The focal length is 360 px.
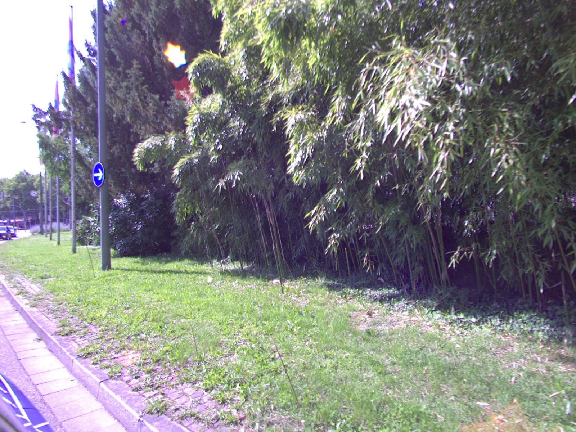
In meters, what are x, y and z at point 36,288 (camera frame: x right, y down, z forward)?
(-5.08, 1.44, 7.41)

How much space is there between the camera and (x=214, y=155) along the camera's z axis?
8.08 m

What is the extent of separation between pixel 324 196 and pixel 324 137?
5.94 feet

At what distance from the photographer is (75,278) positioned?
8378 mm

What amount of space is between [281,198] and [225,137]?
1.68m

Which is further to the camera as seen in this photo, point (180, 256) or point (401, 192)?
point (180, 256)

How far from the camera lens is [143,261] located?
10792 millimetres

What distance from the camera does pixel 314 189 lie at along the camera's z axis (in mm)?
6761

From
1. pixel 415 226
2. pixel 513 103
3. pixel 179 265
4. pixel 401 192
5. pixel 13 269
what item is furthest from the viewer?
pixel 13 269

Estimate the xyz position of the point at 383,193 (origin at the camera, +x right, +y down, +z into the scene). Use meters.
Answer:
(1.46, -0.33, 5.41)

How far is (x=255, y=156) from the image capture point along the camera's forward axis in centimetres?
703

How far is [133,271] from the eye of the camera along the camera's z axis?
8889 mm

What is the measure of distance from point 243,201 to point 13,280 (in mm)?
5562

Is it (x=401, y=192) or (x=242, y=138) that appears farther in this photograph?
(x=242, y=138)

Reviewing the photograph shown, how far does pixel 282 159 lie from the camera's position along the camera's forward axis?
670cm

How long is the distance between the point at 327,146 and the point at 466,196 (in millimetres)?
2135

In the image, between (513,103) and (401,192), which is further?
(401,192)

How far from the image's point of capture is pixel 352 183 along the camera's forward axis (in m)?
5.13

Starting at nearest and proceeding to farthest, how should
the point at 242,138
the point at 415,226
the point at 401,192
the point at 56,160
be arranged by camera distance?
the point at 415,226, the point at 401,192, the point at 242,138, the point at 56,160

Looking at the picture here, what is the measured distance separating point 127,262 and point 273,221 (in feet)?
19.2

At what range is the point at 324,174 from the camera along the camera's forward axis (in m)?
5.19

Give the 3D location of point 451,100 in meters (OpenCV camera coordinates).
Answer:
(1.07, -0.73, 2.31)

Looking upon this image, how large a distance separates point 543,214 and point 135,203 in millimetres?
11410
